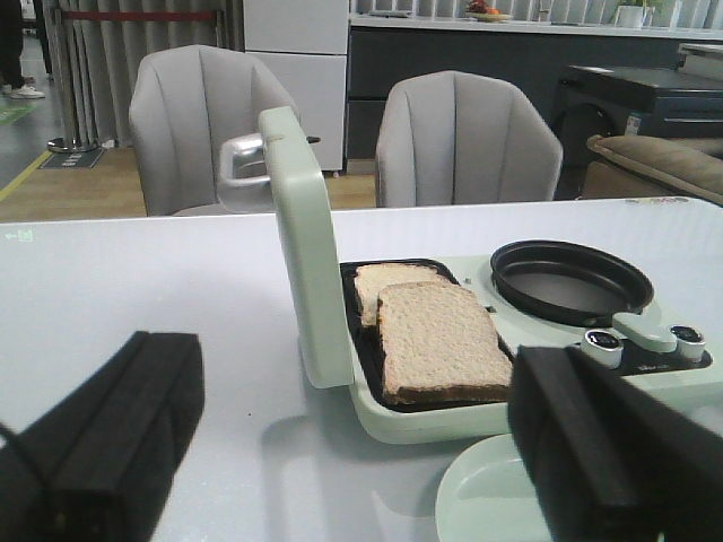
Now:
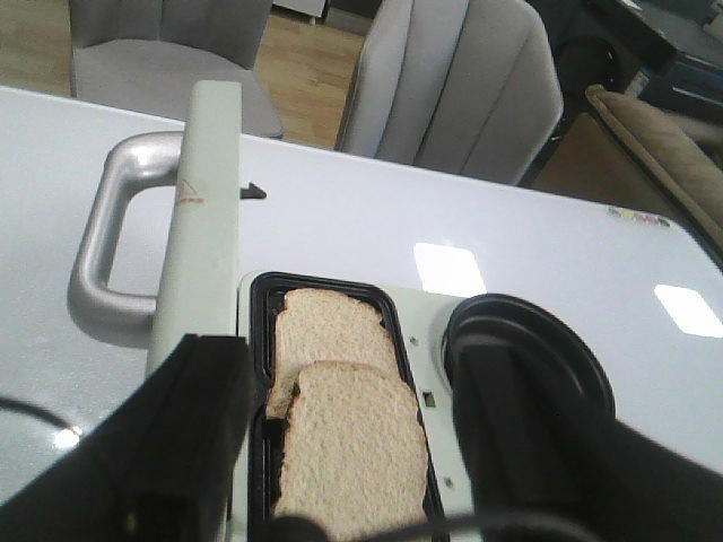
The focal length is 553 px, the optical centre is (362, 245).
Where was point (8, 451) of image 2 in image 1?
hidden
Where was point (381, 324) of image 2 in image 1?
[437, 274]
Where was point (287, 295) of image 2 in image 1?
[358, 269]
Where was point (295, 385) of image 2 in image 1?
[378, 301]
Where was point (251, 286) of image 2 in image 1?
hidden
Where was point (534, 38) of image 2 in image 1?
[519, 106]
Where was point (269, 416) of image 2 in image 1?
[365, 325]
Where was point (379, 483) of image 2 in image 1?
[458, 341]
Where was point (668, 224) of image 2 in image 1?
[686, 200]
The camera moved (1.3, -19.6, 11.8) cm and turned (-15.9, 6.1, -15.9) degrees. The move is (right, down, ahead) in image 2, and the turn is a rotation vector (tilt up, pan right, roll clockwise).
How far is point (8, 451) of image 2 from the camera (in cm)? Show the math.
In image 1: hidden, so can't triangulate
Depth by eye ~ 38.2 cm
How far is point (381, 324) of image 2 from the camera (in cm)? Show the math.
In image 1: (437, 274)
Lens distortion: small
With the camera's turn undone = (437, 274) rotated by (15.9, -6.1, 15.9) degrees = (390, 132)
Parallax in y = 132 - 324 = -192 px
Pixels from centre = 132 - 245 = -113 px
Depth = (focal length * move down - pixels from centre * move ahead) / parallax = (553 * (-19.6) - (-113) * 11.8) / (-192) = (-10838.8 - (-1333.4)) / (-192) = -9505.4 / (-192) = 49.5 cm
